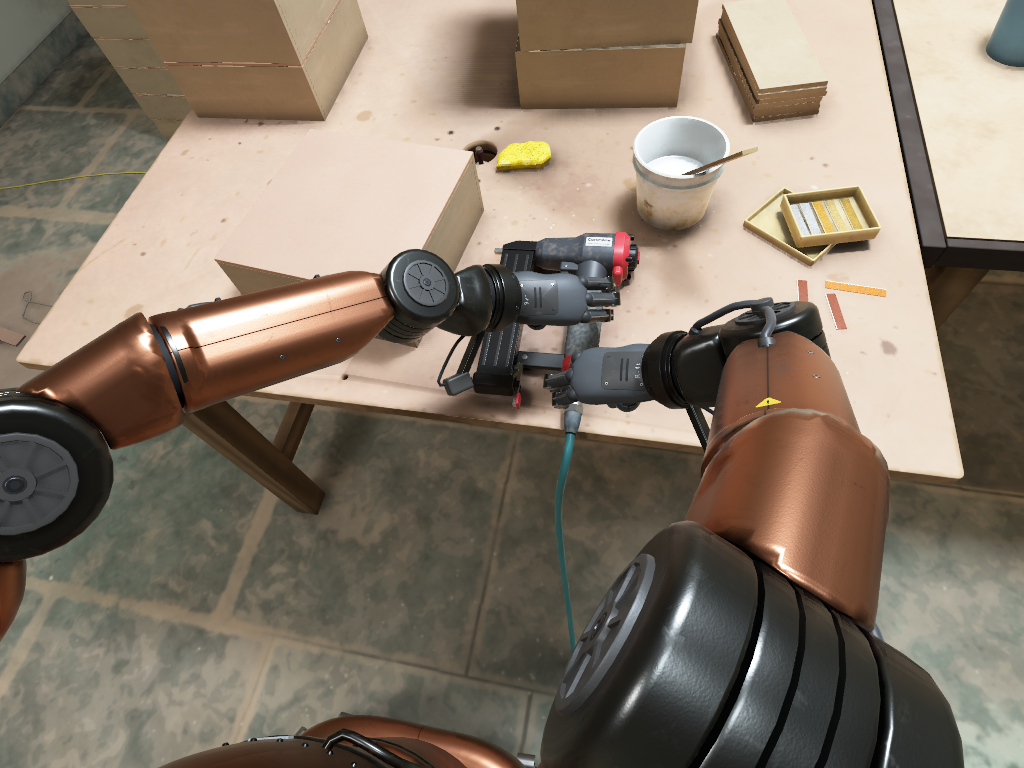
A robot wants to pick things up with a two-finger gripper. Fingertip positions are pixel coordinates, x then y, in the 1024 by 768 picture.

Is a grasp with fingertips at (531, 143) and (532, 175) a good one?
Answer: Yes

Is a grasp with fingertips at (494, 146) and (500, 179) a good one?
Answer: No

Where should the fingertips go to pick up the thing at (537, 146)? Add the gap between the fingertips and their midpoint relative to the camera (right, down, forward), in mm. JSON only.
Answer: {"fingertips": [[495, 161], [554, 160]], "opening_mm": 90, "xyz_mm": [20, -340, 902]}

